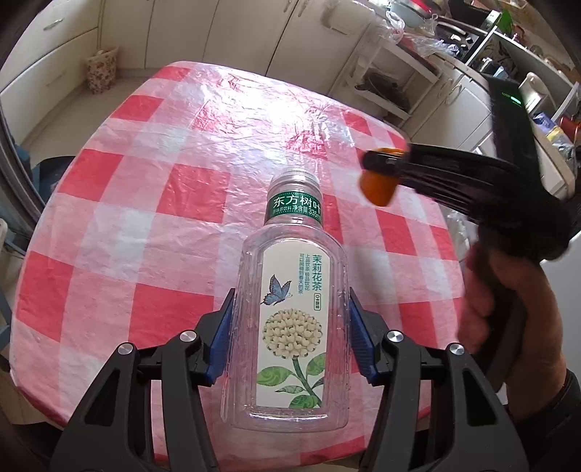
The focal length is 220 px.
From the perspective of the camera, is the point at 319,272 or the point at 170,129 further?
the point at 170,129

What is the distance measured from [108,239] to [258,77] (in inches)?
13.24

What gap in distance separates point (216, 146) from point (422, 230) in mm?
267

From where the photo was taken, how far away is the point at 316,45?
0.792 metres

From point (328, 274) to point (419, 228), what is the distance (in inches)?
8.78

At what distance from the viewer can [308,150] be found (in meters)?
0.246

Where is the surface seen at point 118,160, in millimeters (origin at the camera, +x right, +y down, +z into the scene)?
(-151, -67, 148)

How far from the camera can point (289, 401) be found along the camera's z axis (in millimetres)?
66

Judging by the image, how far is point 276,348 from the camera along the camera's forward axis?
3.05 inches

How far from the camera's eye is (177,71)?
24.4 cm

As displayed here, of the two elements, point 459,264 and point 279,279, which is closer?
point 279,279

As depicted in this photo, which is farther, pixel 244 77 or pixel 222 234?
pixel 244 77

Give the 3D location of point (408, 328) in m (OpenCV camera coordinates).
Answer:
(0.111, 0.086, 0.174)

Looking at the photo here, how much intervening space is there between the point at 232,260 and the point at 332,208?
0.358ft

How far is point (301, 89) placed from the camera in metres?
0.331

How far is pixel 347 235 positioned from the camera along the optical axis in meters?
0.202

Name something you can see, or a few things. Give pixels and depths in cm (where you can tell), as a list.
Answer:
- checked tablecloth [153,203]: 14.6 cm
- clear tea bottle [292,316]

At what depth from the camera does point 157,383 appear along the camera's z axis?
9.2 cm
